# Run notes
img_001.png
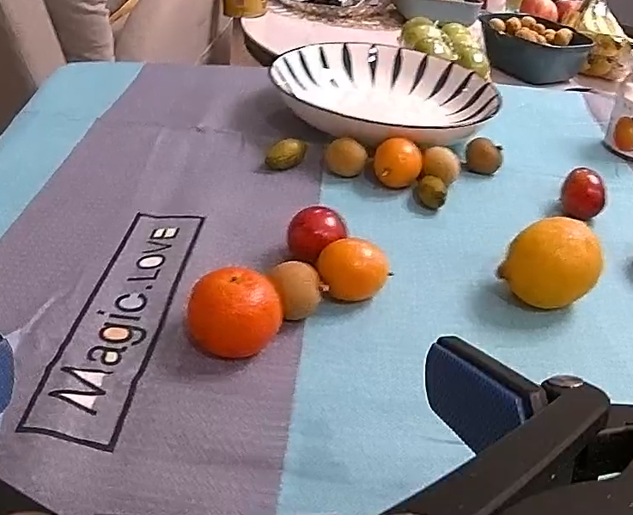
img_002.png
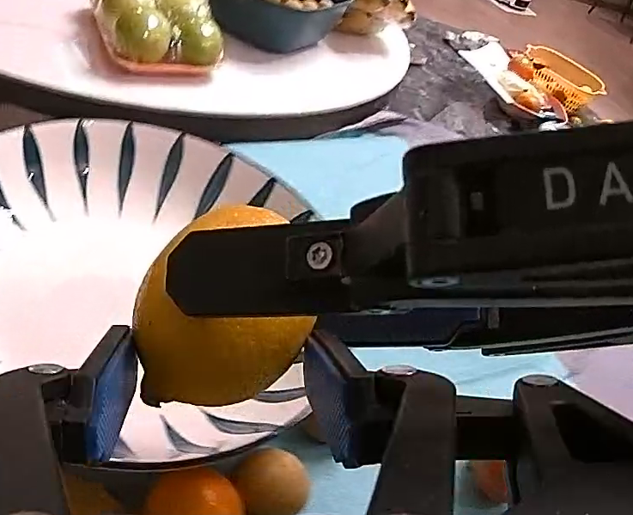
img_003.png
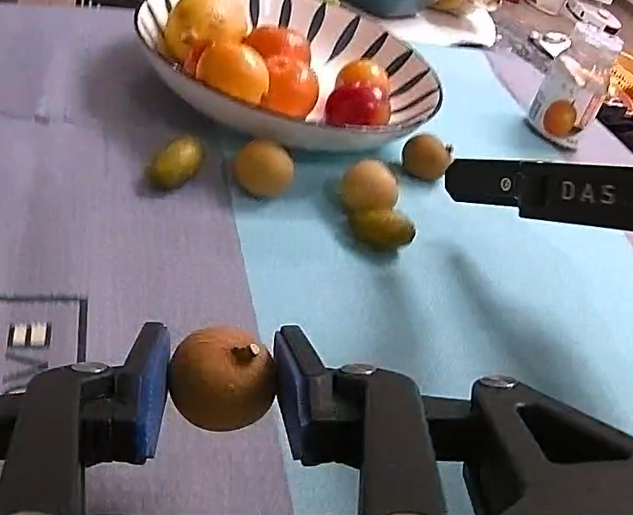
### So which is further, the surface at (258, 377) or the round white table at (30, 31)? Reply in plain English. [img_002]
Farther: the round white table at (30, 31)

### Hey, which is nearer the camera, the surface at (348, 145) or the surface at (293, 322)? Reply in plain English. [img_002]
I'd say the surface at (293, 322).

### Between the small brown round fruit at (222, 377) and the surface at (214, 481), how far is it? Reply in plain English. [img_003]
Around 68 millimetres.

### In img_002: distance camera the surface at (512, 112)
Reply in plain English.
Looks like 1044 millimetres.

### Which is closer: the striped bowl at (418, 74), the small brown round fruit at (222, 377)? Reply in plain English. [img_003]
The small brown round fruit is closer.

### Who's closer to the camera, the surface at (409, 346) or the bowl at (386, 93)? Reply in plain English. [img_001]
The closer one is the surface at (409, 346).

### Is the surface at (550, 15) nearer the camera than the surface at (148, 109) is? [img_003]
No

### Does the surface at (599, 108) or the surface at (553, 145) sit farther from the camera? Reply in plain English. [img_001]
The surface at (599, 108) is more distant.

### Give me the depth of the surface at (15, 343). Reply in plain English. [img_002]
Close to 221 millimetres.

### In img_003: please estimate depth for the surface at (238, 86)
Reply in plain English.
Depth: 292 millimetres.

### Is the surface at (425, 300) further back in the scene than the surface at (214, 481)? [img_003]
Yes

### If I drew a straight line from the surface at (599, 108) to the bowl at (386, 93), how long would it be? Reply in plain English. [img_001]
About 232 millimetres, straight-line.

